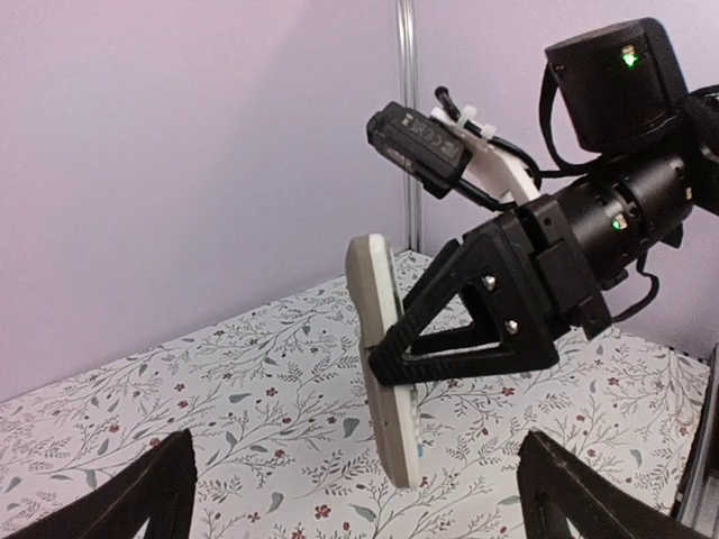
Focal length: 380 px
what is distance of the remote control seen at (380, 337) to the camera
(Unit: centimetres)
Its depth is about 18.0 centimetres.

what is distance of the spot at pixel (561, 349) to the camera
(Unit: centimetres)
Its depth is about 52.1 centimetres.

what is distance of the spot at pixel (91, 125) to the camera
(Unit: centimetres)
Its depth is about 45.3 centimetres.

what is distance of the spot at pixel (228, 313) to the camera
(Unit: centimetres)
Its depth is about 69.1 centimetres.

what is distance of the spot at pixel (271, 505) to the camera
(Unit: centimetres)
Its depth is about 32.7 centimetres.

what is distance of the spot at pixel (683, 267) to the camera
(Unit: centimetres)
Its depth is about 48.5 centimetres.

